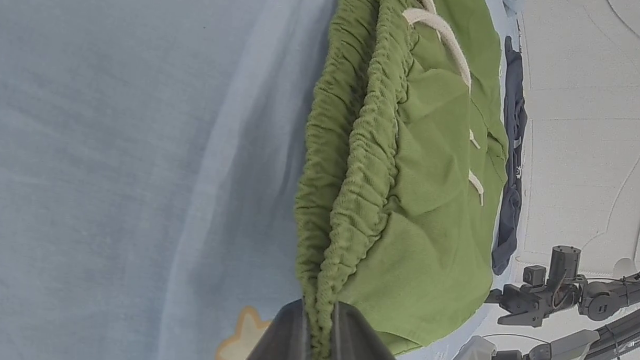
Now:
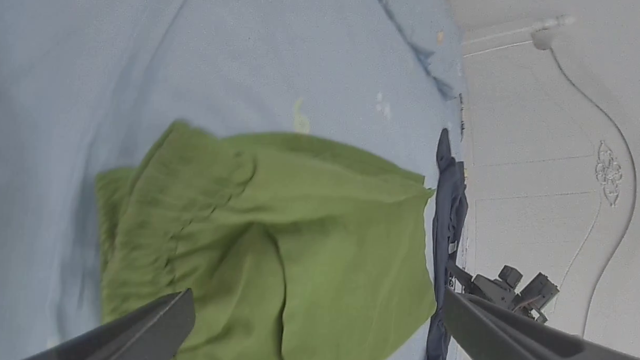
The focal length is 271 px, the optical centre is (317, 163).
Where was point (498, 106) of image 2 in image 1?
[553, 36]
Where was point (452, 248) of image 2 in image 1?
[516, 144]
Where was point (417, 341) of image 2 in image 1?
[496, 202]
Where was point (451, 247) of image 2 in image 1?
[516, 143]
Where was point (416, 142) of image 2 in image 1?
[491, 18]
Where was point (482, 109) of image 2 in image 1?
[538, 39]
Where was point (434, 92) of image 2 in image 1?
out of view
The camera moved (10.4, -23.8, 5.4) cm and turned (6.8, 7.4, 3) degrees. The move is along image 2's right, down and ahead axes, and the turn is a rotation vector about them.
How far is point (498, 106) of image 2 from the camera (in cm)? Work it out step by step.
Same point in image 1: (553, 36)
Lens distortion: too large to triangulate
Depth ~ 98.1 cm
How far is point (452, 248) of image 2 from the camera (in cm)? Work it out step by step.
Same point in image 1: (516, 144)
Lens distortion: too large to triangulate
Depth ~ 68.5 cm
